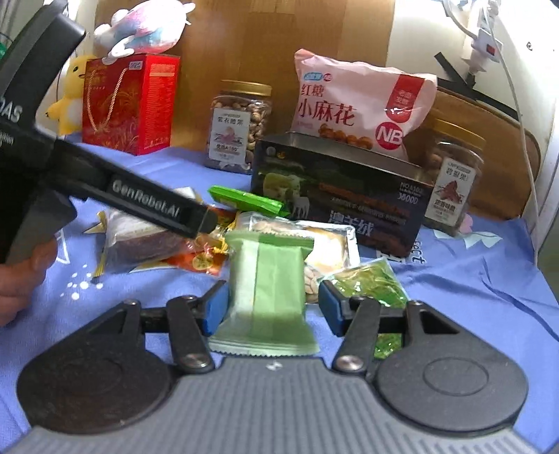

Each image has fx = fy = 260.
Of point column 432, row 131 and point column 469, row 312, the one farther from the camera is point column 432, row 131.
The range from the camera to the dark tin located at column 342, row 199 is 26.7 cm.
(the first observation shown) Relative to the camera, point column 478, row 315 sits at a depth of 18.2 cm.
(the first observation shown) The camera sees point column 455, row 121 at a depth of 34.7 cm.
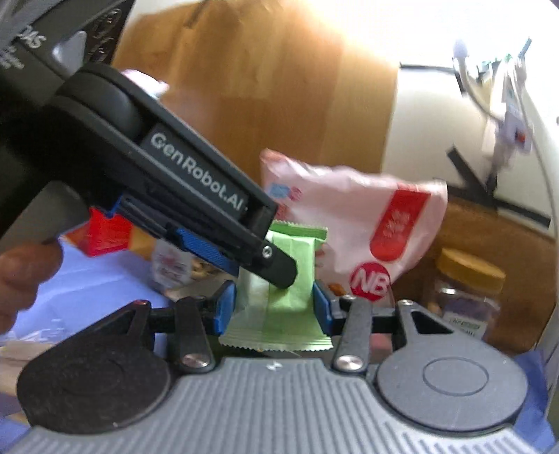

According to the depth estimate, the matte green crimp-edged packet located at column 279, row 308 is 12.7 cm from the camera.
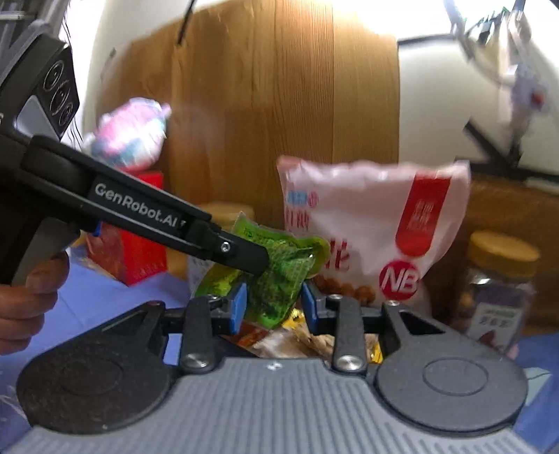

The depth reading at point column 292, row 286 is 13.9 cm.
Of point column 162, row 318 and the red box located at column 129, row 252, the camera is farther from the red box located at column 129, row 252.
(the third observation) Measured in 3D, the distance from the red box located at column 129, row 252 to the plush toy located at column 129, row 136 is 20.0 cm.
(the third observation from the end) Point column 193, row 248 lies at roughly 20.4 cm from the camera.
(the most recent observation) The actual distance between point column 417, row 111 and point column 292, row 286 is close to 28.1 cm.
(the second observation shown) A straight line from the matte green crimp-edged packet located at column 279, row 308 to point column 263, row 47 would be 39.1 cm long.
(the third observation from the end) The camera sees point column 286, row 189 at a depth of 29.1 cm.
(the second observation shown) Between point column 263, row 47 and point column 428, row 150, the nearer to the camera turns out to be point column 428, row 150.
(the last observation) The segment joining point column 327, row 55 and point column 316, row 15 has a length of 7.4 cm.
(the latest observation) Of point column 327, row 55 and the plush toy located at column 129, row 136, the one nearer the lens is point column 327, row 55.
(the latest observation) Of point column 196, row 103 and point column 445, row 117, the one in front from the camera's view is point column 445, row 117.
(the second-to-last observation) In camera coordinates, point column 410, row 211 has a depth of 26.2 cm.
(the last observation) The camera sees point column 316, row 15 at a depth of 28.3 cm.
